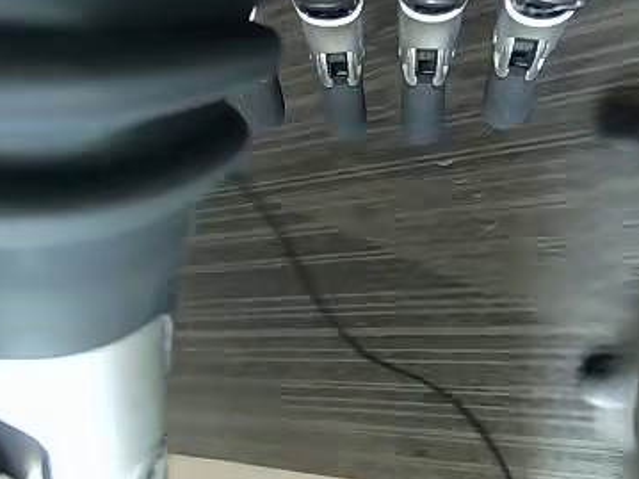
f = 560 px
(1) Distance from camera to point 380,410: does it exceed 430 mm?
[A] Yes
[B] No
Solution: A
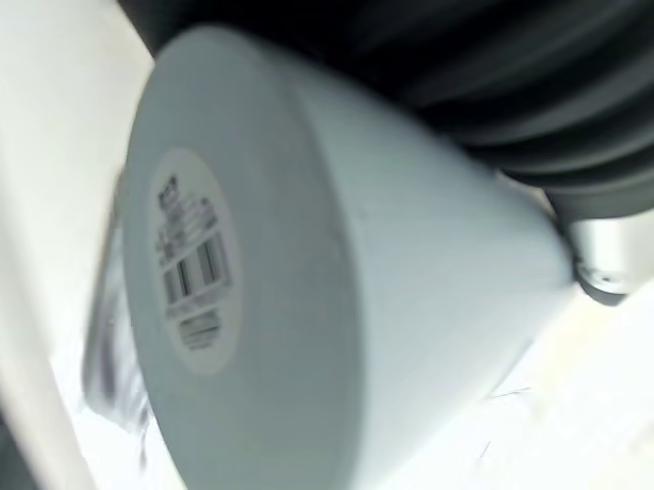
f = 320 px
(2) Distance from camera to point 432,289: does it exceed 73 mm?
[A] Yes
[B] No
Solution: B
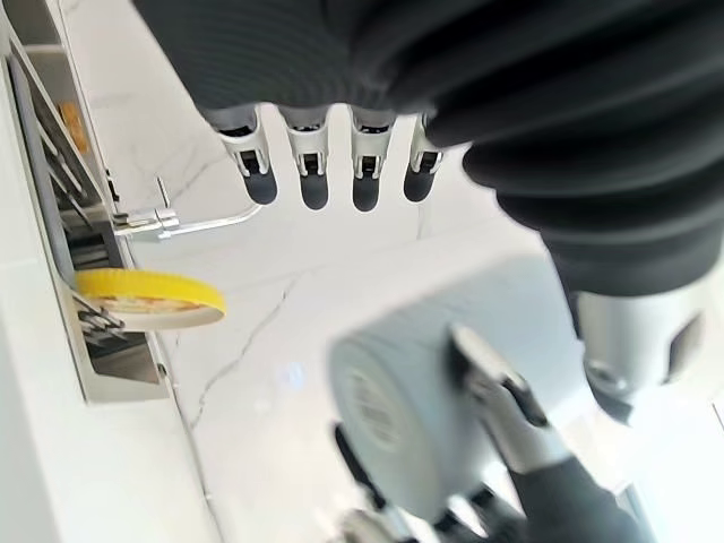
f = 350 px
(3) Distance from camera to point 550,35: does it exceed 100 mm?
[A] No
[B] Yes
Solution: A
